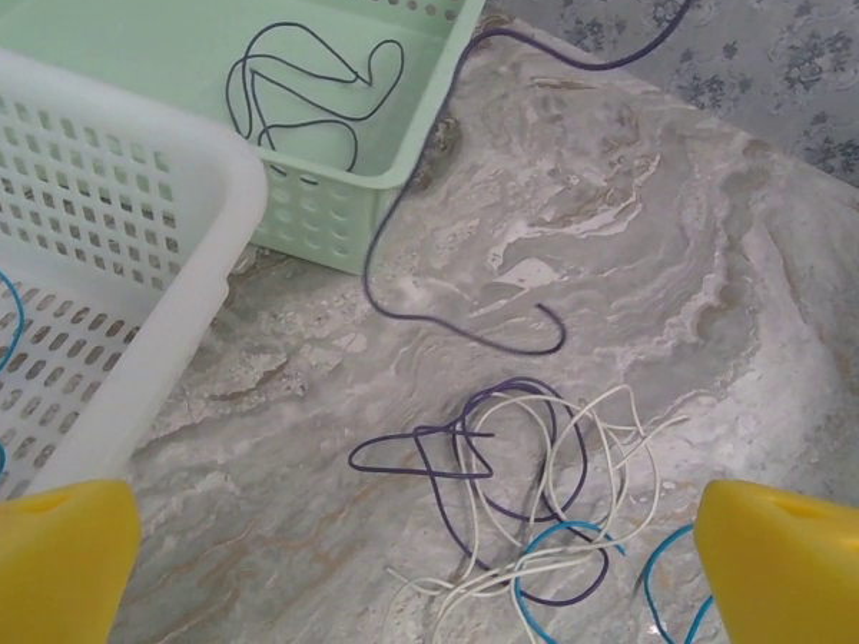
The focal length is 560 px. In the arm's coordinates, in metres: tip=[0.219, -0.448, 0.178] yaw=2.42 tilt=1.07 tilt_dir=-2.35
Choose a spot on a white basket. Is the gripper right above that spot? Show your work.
White basket: pixel (116, 203)
Going straight down, the gripper lands at: (369, 619)
Offset right in the image ≈ -0.119 m
Offset up in the image ≈ 0.146 m
Image right, in the arm's axes = (cos(yaw), sin(yaw)) = (cos(2.42), sin(2.42)) = (-0.751, 0.661)
Image up, in the arm's axes = (-sin(yaw), cos(yaw)) = (-0.661, -0.751)
Move = offset right · image right + offset up · image up = -0.119 · (-0.751, 0.661) + 0.146 · (-0.661, -0.751) = (-0.007, -0.188) m
New position = tip + move = (0.219, -0.448) + (-0.007, -0.188) = (0.212, -0.636) m
Length of the move = √((-0.007)² + (-0.188)²) = 0.188 m
Lined up (within 0.02 m)? 0.188 ≥ 0.02, so no
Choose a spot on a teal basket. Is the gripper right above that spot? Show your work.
Teal basket: pixel (158, 27)
Going straight down, the gripper lands at: (369, 619)
Offset right in the image ≈ -0.172 m
Offset up in the image ≈ 0.365 m
Image right, in the arm's axes = (cos(yaw), sin(yaw)) = (cos(2.42), sin(2.42)) = (-0.751, 0.661)
Image up, in the arm's axes = (-sin(yaw), cos(yaw)) = (-0.661, -0.751)
Move = offset right · image right + offset up · image up = -0.172 · (-0.751, 0.661) + 0.365 · (-0.661, -0.751) = (-0.112, -0.388) m
New position = tip + move = (0.219, -0.448) + (-0.112, -0.388) = (0.107, -0.836) m
Length of the move = √((-0.112)² + (-0.388)²) = 0.404 m
Lined up (within 0.02 m)? 0.404 ≥ 0.02, so no
